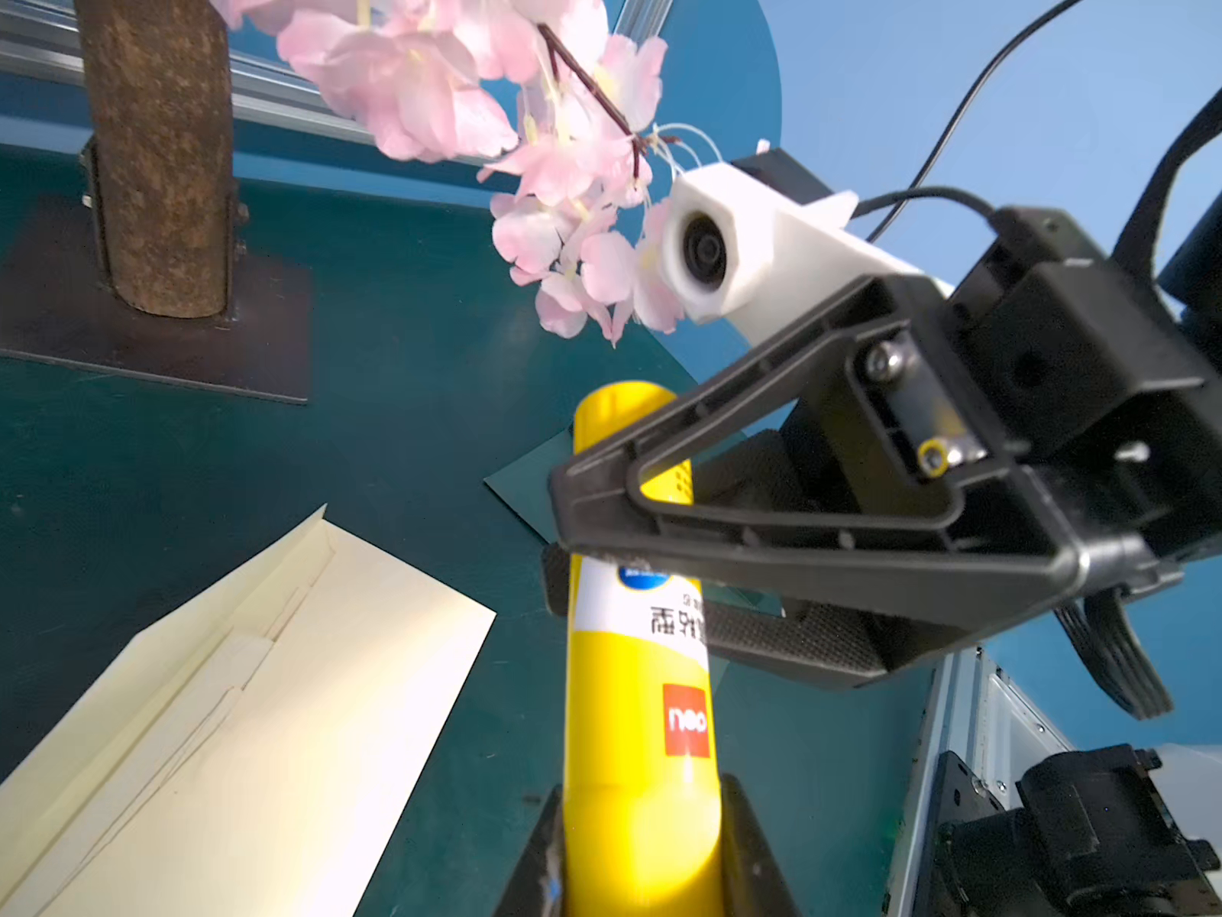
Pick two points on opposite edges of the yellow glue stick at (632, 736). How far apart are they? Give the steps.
Actual size ≈ 2.5 cm
Edge pixels: (565, 738), (713, 734)
Size in the image = √((713 − 565)² + (738 − 734)²) = 148 px
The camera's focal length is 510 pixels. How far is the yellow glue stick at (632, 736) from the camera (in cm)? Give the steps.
Distance = focal length × actual size ÷ size in the image = 510 × 2.5 ÷ 148 = 8.6 cm
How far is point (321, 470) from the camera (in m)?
0.302
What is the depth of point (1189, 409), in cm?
8.5
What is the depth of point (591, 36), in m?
0.153
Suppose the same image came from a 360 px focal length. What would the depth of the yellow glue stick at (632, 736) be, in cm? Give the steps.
Distance = focal length × actual size ÷ size in the image = 360 × 2.5 ÷ 148 = 6.1 cm
